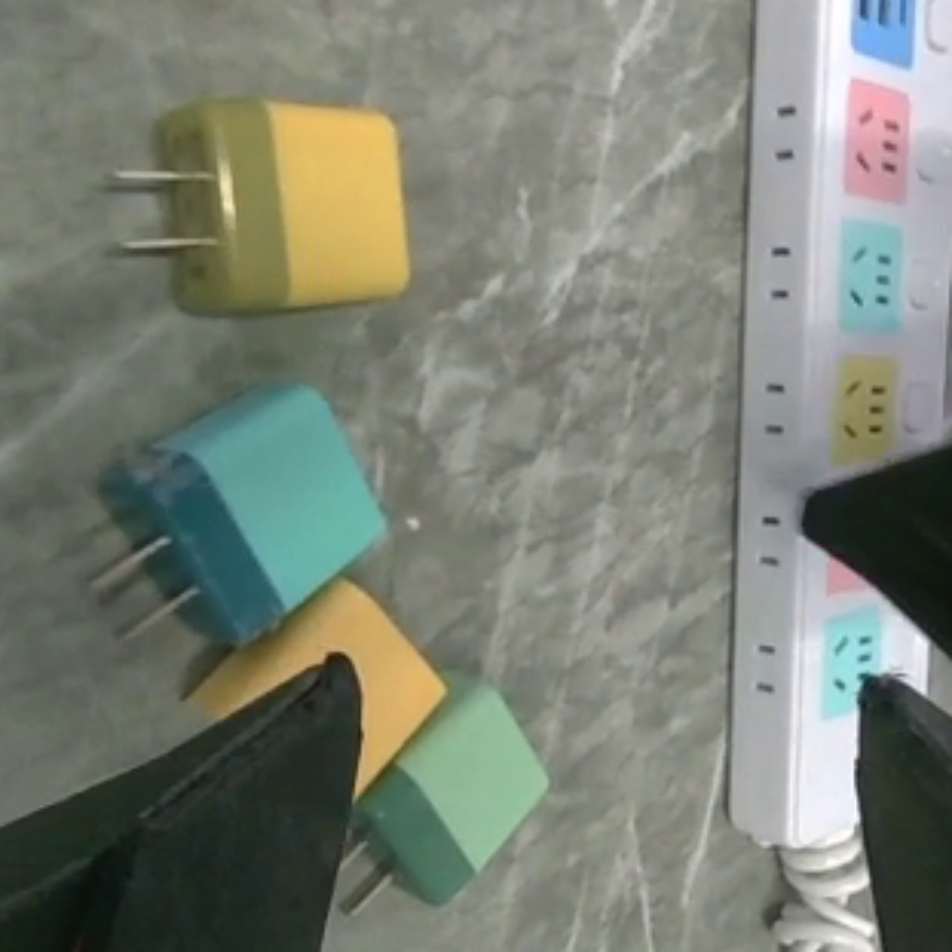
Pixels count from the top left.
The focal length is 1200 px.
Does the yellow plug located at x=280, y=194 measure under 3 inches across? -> Yes.
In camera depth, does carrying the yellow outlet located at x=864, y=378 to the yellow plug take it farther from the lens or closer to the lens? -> closer
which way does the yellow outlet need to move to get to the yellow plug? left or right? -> left
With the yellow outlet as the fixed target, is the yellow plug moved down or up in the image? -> down
